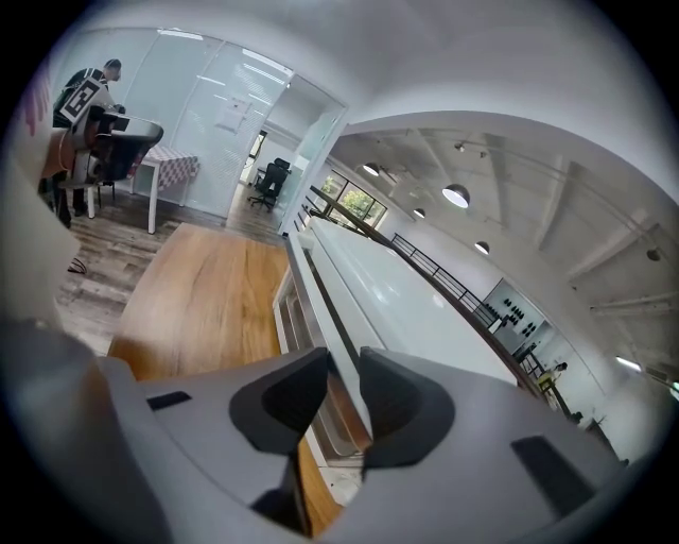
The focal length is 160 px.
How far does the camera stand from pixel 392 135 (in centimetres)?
363.4

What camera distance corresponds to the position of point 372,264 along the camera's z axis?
22.2 centimetres

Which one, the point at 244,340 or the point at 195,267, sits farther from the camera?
the point at 195,267

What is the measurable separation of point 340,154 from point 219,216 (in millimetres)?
4435

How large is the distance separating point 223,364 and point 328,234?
30.0 centimetres

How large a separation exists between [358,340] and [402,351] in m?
0.044

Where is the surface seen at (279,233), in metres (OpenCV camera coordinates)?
(-1.174, -0.675, 2.784)

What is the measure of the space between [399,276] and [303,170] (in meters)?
2.781

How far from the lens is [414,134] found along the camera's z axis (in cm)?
312.5

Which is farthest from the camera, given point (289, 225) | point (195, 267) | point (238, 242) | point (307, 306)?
point (289, 225)

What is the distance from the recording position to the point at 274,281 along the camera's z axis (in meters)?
0.495

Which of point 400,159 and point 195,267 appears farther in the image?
point 400,159

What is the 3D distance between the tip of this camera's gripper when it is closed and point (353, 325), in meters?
0.044

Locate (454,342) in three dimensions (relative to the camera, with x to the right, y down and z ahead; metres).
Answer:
(0.130, 0.085, 0.157)

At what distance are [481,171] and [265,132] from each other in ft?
19.880

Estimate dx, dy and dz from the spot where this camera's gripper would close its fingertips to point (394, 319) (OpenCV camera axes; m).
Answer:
(0.051, -0.010, 0.026)

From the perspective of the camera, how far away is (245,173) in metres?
4.212

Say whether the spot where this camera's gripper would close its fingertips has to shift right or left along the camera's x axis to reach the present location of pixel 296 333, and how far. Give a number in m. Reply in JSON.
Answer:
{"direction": "left", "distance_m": 0.079}

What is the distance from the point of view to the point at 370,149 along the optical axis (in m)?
4.756

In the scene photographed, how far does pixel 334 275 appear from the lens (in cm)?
18.9

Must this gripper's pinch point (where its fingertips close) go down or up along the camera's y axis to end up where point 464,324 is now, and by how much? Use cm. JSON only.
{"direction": "down", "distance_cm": 4.5}

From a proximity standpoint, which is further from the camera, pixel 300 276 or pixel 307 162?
pixel 307 162

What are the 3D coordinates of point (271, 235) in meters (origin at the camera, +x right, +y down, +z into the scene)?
(-1.247, -0.597, 2.587)

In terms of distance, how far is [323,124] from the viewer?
2.228m

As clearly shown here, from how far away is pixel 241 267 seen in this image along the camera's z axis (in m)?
0.455

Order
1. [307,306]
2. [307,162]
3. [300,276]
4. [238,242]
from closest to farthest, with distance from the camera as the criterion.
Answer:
[307,306]
[300,276]
[238,242]
[307,162]

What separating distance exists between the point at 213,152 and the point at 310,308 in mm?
2812
